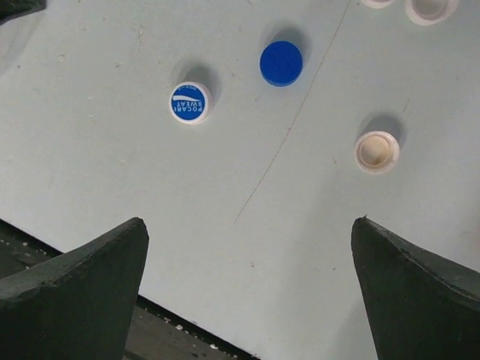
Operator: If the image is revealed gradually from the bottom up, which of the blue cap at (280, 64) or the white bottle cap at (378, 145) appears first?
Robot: the white bottle cap
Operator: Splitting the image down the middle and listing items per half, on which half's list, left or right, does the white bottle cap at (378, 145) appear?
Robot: right
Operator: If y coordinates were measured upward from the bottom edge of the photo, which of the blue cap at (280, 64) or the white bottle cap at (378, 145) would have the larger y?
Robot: the blue cap
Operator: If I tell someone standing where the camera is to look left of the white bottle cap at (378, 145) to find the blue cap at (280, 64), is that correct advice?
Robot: yes
